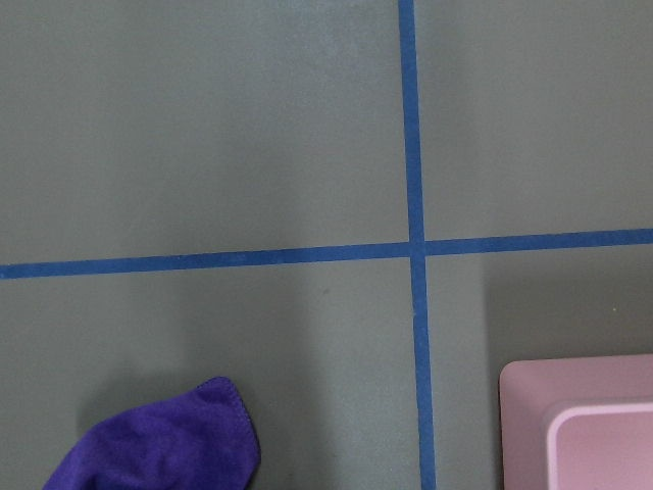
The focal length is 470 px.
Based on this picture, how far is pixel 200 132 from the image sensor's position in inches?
12.61

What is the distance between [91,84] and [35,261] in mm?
130

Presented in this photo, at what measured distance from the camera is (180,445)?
0.311 meters

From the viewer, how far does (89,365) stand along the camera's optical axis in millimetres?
332

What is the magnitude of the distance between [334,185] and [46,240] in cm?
20.4

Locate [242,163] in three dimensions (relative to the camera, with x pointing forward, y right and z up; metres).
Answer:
(0.320, -0.058, 0.054)

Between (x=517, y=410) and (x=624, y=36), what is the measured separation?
24.8 cm

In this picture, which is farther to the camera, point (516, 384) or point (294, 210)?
point (294, 210)

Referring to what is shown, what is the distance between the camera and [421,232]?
12.43 inches

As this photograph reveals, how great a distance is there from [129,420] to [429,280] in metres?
0.216

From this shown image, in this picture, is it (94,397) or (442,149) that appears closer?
(442,149)

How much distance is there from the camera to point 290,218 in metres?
0.320

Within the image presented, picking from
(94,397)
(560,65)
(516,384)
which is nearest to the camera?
(516,384)

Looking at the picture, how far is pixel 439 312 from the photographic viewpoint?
0.317 m

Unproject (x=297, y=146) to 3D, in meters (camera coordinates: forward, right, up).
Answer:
(0.318, -0.020, 0.065)

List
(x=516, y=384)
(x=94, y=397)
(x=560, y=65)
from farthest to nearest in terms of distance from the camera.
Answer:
(x=94, y=397) → (x=560, y=65) → (x=516, y=384)

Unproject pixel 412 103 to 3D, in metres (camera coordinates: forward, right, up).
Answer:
(0.313, 0.056, 0.093)

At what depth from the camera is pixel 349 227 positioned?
0.318 meters

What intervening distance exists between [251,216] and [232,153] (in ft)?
0.147

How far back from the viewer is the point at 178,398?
314 mm

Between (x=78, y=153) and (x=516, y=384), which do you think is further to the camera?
(x=78, y=153)

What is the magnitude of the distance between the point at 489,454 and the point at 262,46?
315 mm

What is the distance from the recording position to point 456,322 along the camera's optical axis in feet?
1.040
